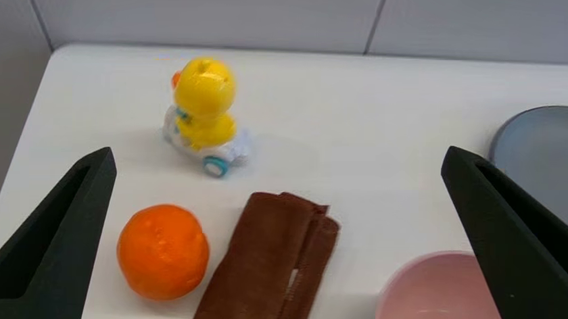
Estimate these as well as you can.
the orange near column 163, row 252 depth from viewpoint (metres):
0.320
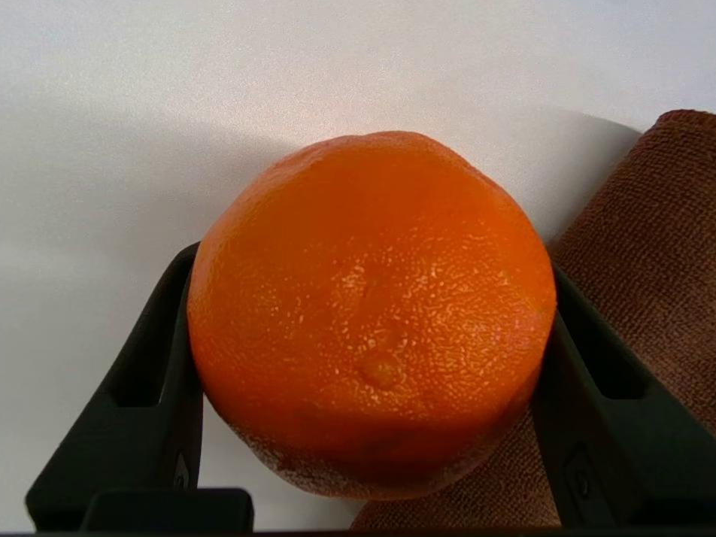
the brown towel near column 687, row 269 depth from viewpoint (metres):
0.121
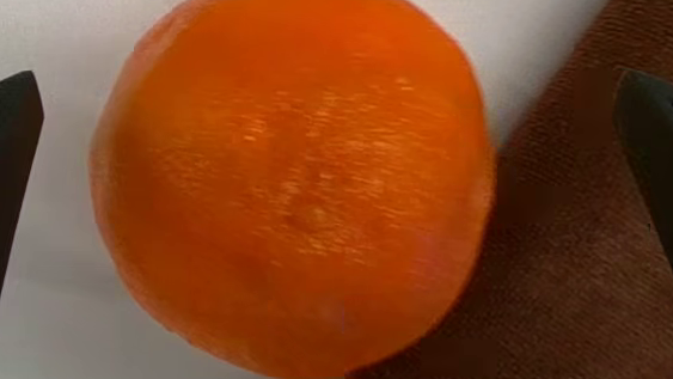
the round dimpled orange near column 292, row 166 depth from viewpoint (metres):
0.113
